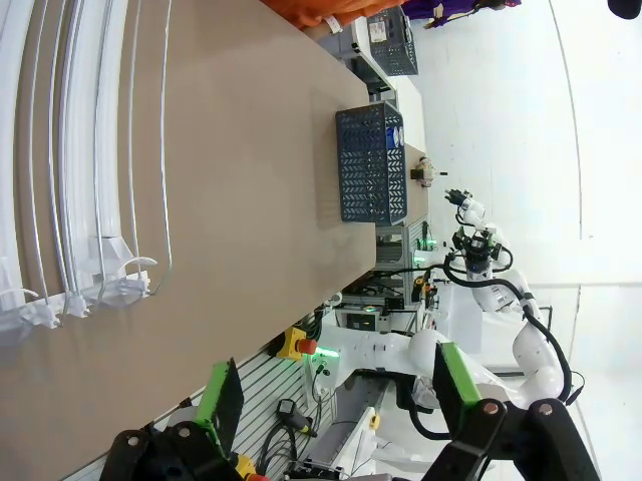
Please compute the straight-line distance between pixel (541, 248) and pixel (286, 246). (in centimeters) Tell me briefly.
Pixel (541, 248) and pixel (286, 246) are 409 cm apart.
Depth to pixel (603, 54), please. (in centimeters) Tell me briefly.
Measured from the camera, pixel (603, 54) is 303 cm away.
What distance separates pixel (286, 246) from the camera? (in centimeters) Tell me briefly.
Pixel (286, 246) sits 64 cm from the camera.
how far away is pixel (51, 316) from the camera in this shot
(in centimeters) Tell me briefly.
The depth of pixel (51, 316) is 23 cm.
